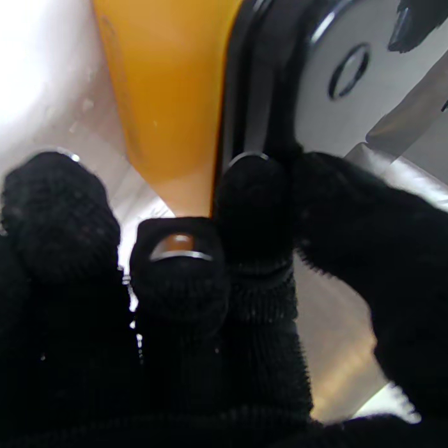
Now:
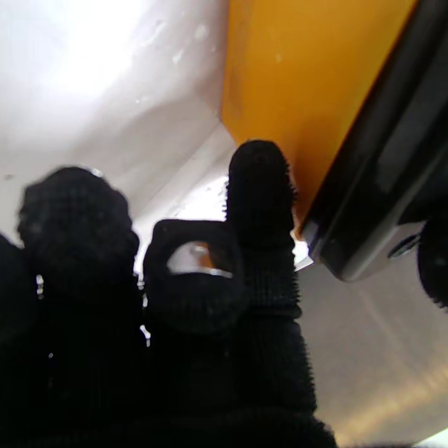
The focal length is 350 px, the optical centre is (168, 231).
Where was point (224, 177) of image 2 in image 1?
[150, 205]
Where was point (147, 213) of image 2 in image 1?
hidden
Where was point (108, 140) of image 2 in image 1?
hidden
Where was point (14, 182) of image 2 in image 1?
out of view
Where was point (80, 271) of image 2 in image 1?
on the gripper
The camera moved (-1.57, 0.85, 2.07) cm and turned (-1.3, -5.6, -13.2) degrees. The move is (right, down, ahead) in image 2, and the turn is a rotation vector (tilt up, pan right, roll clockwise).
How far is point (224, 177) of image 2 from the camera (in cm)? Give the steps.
Same point in image 1: (150, 205)
Lens distortion: small
Without the rotation = (150, 205) rotated by (1.3, 5.6, 13.2) degrees = (191, 198)
Shift in x = 191 - 224 = -33 px
Pixels from centre = 191 - 168 = 23 px
Depth = (focal length · move right - pixels from centre · move ahead) / shift = (350 · (-1.57) - 23 · 2.07) / (-33) = (-549.5 - 47.61) / (-33) = -597.11 / (-33) = 18.1 cm
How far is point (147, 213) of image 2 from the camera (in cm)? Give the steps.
Same point in image 1: hidden, so can't triangulate
Depth by eye ≈ 17.8 cm
